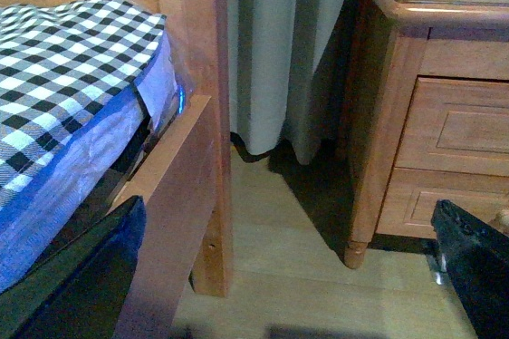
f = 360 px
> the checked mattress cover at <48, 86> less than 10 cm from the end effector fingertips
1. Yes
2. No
2
